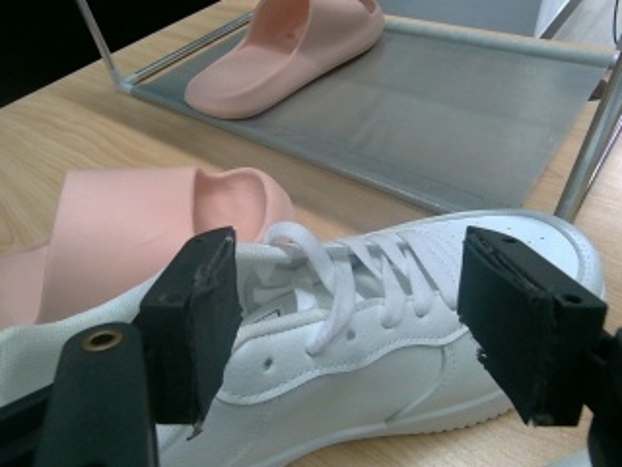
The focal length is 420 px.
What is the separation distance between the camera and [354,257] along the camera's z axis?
178mm

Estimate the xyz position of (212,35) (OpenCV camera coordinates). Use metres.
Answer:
(-0.131, -0.264, 0.563)

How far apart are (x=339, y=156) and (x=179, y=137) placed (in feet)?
0.536

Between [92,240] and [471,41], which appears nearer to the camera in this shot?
[92,240]

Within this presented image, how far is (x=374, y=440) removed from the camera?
7.95 inches

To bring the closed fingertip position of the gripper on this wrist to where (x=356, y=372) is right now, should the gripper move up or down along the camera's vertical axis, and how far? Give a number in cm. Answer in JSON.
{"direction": "down", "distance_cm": 4.1}

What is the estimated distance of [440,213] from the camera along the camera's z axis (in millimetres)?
295

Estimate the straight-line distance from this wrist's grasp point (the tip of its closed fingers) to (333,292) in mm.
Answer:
47

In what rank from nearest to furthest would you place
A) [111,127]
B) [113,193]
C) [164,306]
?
[164,306], [113,193], [111,127]

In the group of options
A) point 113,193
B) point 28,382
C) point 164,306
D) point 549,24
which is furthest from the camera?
point 549,24

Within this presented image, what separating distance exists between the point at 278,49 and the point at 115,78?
19.8cm

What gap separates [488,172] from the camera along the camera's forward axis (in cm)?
31.4

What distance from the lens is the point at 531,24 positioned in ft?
5.005

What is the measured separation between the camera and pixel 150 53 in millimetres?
556

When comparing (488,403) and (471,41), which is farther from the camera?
(471,41)

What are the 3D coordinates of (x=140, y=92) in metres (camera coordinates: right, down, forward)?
(-0.191, -0.159, 0.474)

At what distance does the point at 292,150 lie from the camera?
36.2cm

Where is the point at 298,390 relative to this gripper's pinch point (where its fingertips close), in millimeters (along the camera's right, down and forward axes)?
(-13, 44, 23)

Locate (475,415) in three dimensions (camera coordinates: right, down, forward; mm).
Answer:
(74, 82, 189)

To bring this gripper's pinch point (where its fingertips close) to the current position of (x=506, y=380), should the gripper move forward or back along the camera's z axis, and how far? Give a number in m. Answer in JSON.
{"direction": "back", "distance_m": 0.031}

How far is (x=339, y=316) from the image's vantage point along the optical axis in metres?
0.139

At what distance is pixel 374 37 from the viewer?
465mm

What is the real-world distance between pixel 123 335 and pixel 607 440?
76 mm

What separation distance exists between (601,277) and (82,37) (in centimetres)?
109.0

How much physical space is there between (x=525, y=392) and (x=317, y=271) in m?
0.096

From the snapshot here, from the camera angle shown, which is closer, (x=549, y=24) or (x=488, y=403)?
(x=488, y=403)

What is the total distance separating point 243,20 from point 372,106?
302 mm
